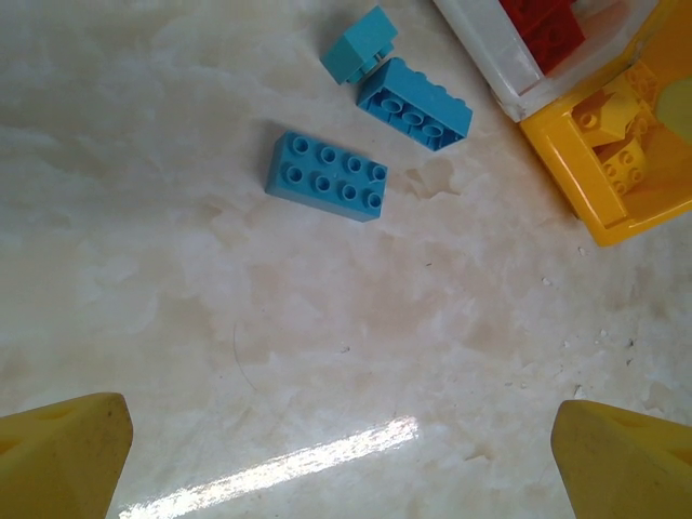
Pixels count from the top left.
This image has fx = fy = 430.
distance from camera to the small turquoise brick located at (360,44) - 230 mm.
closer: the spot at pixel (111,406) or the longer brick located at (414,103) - The spot at pixel (111,406).
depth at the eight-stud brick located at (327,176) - 227 mm.
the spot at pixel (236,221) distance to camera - 228 mm.
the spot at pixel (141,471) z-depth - 203 mm.
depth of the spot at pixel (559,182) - 307 mm.
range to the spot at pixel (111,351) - 200 mm.
